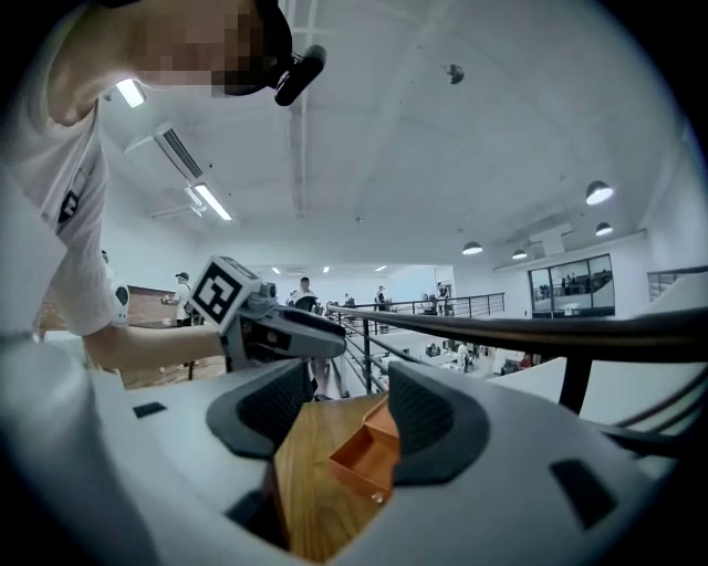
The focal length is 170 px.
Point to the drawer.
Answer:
(362, 451)

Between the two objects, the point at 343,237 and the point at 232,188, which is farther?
the point at 343,237

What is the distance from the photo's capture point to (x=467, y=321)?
1.338 ft

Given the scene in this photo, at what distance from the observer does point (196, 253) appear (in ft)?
10.382

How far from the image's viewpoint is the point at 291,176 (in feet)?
7.753

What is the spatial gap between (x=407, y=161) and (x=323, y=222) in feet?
7.683

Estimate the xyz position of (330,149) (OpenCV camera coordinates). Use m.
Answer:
(-0.269, -1.941, 2.048)

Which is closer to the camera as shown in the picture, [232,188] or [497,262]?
[232,188]

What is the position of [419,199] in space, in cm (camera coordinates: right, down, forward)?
(159.4, -186.0, 333.9)

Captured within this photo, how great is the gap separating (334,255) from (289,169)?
7.203 feet

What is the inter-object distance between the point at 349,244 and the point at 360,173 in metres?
1.794

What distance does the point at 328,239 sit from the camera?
3.970 metres

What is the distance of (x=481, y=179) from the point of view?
2.445m

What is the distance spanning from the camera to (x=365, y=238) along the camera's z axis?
4.131 meters

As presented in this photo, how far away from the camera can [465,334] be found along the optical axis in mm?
410

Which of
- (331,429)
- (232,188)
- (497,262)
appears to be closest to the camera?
(331,429)

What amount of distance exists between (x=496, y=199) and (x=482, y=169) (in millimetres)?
1272

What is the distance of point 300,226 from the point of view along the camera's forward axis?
383.5 cm
